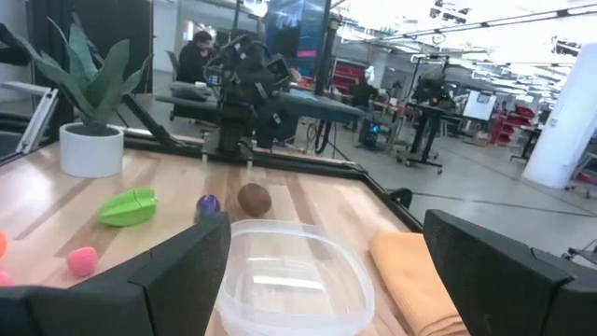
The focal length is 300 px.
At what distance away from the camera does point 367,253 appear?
482 mm

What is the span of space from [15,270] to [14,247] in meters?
0.042

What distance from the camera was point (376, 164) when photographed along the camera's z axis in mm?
4490

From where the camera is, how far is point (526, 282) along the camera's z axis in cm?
6.4

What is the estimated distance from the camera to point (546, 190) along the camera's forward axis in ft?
16.618

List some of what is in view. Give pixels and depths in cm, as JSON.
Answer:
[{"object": "tupperware", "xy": [294, 272], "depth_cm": 38.8}]

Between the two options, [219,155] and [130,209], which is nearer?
[130,209]

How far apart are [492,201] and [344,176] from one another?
3979 millimetres

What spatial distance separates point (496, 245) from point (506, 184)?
591.5 centimetres

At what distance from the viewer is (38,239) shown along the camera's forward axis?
35.3cm

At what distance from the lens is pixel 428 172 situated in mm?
4713

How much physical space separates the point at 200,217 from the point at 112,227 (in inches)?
4.45

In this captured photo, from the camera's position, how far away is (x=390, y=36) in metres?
4.919

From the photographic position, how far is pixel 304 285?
37.0cm

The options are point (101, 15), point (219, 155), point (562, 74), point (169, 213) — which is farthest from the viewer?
point (562, 74)

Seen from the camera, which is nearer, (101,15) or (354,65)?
(101,15)

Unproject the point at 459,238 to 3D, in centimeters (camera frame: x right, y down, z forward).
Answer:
(4.5, 1.9, 8.6)

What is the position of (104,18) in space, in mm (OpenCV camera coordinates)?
(-2175, -1694, 3343)
